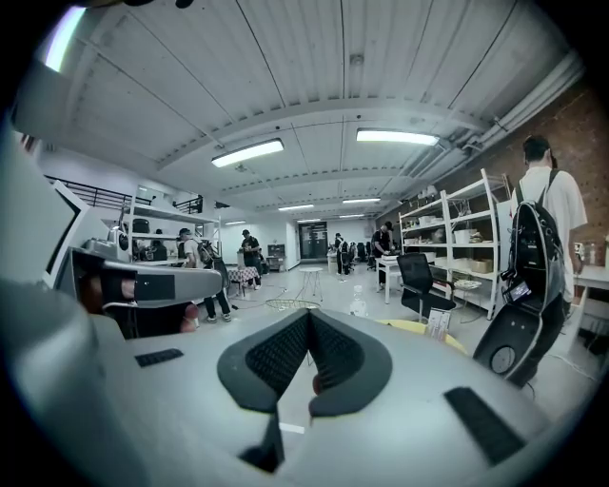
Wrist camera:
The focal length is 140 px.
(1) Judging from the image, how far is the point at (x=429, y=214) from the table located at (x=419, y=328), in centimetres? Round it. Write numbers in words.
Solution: Three hundred seventy-nine centimetres
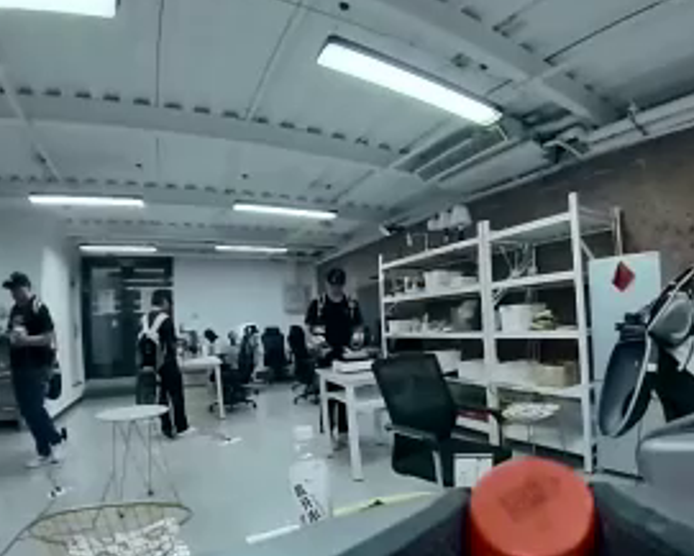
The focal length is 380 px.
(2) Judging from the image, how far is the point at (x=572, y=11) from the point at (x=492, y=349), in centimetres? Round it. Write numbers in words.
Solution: Two hundred fifty-five centimetres
